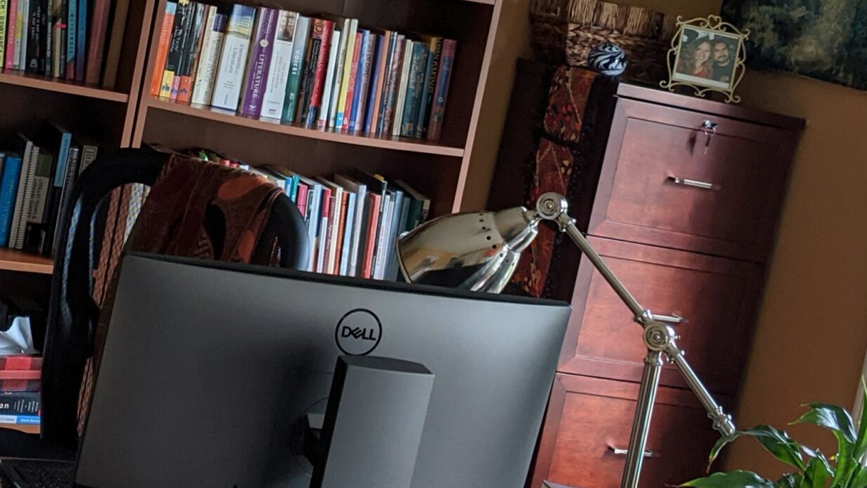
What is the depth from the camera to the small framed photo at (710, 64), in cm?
371.7
